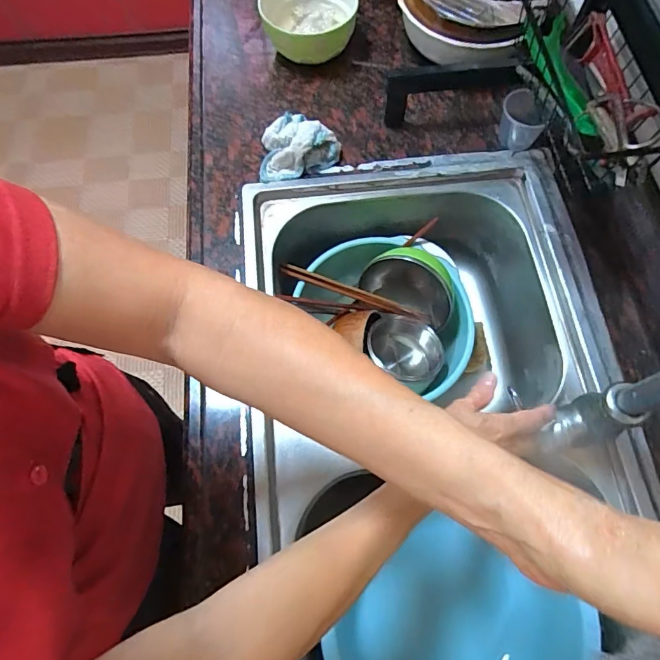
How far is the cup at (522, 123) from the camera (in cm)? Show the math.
Opposite edges: (522, 87), (522, 151)
Actual size ≈ 9.2 cm
Size in pixels = 151 - 87 = 64 px
Focal length ≈ 440 px
Depth = focal length × actual size / size in pixels = 440 × 9.2 / 64 = 63.2 cm
